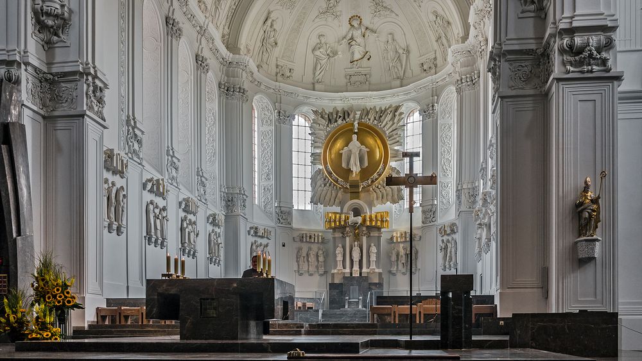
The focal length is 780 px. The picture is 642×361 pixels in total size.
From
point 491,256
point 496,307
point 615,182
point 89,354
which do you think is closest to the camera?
point 89,354

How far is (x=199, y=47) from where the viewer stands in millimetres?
26328

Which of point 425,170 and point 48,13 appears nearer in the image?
point 48,13

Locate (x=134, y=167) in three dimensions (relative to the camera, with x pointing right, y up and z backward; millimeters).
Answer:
(-4674, 322, -19609)

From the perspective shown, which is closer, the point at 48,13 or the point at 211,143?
the point at 48,13

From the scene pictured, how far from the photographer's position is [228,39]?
29453mm

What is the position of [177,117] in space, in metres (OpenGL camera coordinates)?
(-4.33, 1.92, -23.64)

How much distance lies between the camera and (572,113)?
12820 millimetres

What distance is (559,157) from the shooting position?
12.8m

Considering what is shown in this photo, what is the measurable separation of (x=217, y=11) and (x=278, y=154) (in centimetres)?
697

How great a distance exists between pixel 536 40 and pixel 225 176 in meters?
16.5

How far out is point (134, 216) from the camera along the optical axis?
19.6 meters

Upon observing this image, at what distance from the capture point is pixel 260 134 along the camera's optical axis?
106ft

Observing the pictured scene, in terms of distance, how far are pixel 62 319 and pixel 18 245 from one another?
7.16 ft

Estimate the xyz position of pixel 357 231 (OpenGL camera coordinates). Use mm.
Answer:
(1451, -1994, -30766)

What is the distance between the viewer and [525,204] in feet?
45.4

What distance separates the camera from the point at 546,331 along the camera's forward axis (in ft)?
33.7

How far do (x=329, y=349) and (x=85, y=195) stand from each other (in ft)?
24.9

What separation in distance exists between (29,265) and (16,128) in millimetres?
2279

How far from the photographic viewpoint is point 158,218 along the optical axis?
2122cm

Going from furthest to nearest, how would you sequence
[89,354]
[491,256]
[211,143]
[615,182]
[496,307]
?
[211,143]
[491,256]
[496,307]
[615,182]
[89,354]

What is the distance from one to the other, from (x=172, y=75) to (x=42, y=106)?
888cm

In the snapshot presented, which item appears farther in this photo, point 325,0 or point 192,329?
point 325,0
